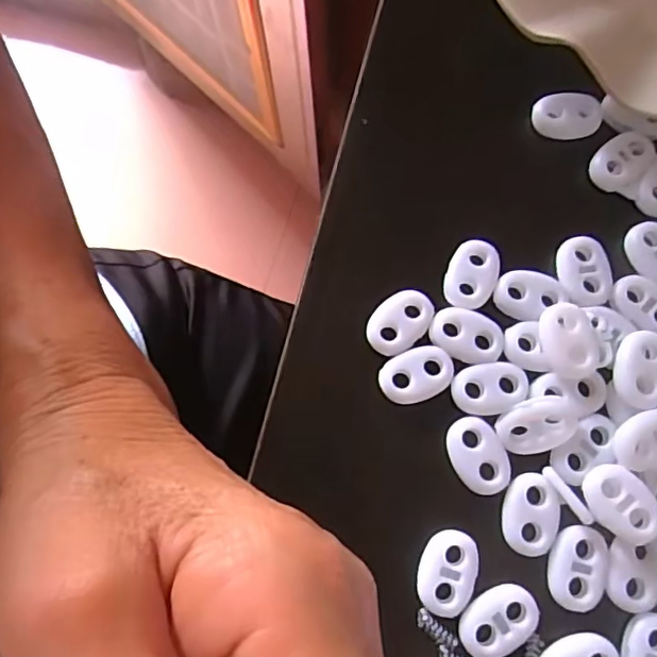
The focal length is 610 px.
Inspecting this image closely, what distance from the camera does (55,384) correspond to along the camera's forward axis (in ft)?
0.492

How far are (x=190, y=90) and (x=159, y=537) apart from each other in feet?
3.651

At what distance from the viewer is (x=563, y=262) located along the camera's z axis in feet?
0.636

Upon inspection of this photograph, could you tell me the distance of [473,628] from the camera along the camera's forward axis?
0.168 m

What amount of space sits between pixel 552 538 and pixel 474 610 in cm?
3.0

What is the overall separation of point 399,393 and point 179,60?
3.004 ft

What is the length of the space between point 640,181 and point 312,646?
174mm

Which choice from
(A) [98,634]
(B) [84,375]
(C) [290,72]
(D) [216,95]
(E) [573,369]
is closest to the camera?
(A) [98,634]

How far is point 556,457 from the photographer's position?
0.177 meters

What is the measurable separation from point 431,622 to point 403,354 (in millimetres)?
75

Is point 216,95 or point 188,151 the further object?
point 188,151

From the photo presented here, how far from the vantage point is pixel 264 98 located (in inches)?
32.23

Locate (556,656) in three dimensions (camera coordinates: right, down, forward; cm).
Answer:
(6.2, 8.9, 16.6)

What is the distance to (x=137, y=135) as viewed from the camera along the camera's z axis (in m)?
1.250

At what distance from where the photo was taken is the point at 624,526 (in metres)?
0.167

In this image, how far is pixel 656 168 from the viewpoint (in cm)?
20.0

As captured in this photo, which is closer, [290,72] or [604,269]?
[604,269]

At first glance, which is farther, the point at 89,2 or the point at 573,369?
the point at 89,2

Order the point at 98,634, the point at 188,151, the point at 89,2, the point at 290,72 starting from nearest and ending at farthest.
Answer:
the point at 98,634
the point at 290,72
the point at 89,2
the point at 188,151

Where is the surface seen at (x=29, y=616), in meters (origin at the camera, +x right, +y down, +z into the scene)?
(-0.049, 0.047, 0.100)

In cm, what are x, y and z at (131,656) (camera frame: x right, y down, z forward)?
(-3.2, 5.3, 10.0)

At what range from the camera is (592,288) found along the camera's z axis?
19.1cm

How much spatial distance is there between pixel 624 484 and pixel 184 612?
123 mm
